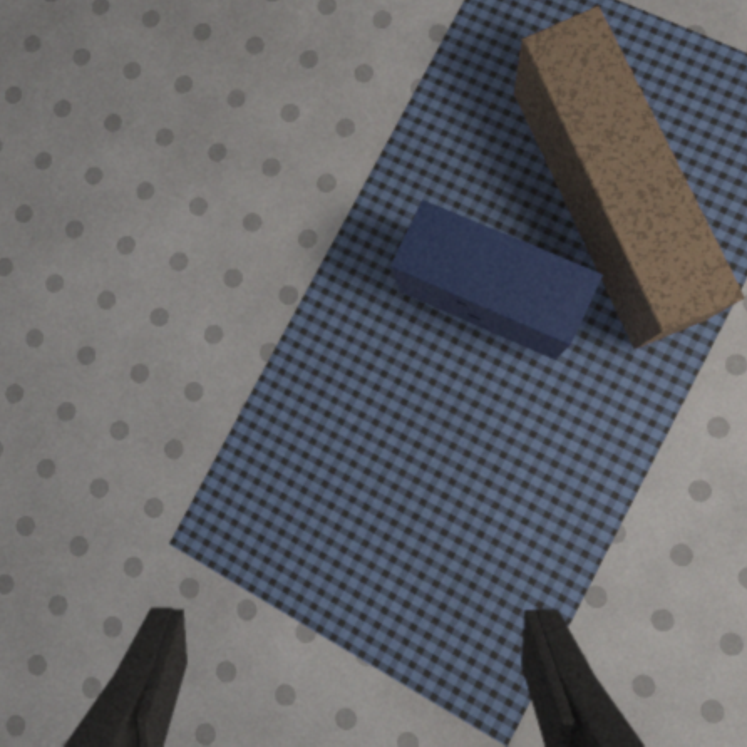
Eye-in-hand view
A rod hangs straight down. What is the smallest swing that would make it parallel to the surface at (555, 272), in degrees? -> 90
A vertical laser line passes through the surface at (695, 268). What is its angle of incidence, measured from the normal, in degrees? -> 0
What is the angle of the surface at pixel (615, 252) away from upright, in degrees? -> 1
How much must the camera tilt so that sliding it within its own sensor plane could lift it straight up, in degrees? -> 82
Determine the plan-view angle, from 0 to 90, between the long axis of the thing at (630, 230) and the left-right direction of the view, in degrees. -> 68
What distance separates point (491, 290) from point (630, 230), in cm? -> 7
